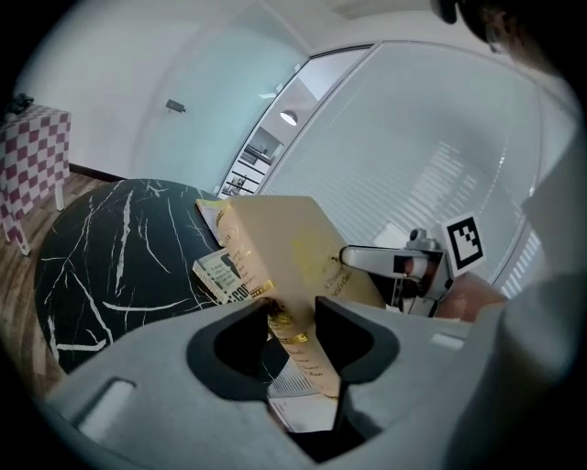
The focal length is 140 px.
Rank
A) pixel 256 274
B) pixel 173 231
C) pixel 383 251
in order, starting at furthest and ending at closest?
pixel 173 231, pixel 383 251, pixel 256 274

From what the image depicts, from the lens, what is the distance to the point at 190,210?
45.2 cm

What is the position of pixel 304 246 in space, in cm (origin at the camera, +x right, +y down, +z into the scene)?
(1.3, 1.6, 14.4)

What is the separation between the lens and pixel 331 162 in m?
0.594

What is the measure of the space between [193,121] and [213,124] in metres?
0.208

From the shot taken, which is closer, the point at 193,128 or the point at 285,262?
the point at 285,262

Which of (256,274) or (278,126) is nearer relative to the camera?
(256,274)

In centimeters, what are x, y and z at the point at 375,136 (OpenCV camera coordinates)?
(35.3, -40.7, 46.9)

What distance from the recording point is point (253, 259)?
4.27 inches

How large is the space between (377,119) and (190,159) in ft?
5.491

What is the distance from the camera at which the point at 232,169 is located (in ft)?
5.093

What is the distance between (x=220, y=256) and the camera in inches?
13.67

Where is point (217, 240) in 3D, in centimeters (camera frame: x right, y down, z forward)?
(-25.0, 2.9, 42.6)

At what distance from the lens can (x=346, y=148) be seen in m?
0.554

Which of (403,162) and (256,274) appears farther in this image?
(403,162)

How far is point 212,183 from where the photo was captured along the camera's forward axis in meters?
1.515

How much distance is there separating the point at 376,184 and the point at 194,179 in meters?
1.760

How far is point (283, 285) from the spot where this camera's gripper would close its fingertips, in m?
0.017

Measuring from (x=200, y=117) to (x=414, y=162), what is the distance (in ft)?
5.619

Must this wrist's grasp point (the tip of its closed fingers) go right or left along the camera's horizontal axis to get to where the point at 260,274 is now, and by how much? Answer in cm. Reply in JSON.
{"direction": "left", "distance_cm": 3.6}

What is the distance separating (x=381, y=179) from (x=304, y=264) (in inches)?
19.78

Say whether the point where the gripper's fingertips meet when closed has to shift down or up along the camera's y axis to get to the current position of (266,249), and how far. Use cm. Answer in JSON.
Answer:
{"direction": "up", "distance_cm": 3.8}

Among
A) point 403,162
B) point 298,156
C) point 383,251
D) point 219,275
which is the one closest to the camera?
point 383,251

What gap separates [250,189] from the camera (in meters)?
2.207

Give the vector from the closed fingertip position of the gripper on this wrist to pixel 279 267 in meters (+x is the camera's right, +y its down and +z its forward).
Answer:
(-0.020, -0.022, 0.009)

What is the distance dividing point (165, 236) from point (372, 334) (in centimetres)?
47.2

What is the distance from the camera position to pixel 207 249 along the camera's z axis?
378mm
